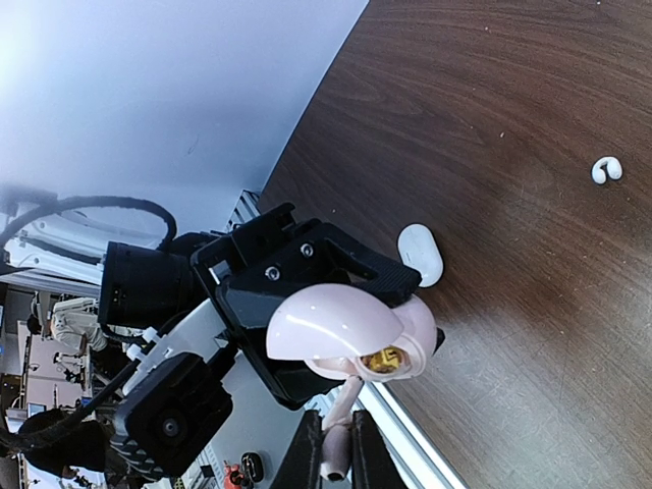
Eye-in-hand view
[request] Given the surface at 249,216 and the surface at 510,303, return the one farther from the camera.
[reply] surface at 249,216
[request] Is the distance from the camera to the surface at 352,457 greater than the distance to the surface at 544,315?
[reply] nope
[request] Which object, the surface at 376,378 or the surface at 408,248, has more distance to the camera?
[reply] surface at 408,248
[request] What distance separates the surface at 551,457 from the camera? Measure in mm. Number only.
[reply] 212
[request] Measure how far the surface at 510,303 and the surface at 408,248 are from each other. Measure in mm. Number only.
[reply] 117
